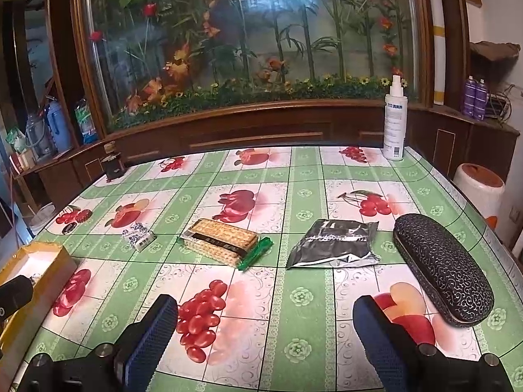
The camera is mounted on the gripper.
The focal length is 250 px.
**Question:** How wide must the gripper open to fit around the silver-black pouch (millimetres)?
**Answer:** I'd estimate 82mm.

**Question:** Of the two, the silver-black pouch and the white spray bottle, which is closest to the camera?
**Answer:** It looks like the silver-black pouch is nearer.

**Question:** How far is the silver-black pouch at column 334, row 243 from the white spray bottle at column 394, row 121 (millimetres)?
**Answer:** Just about 317mm.

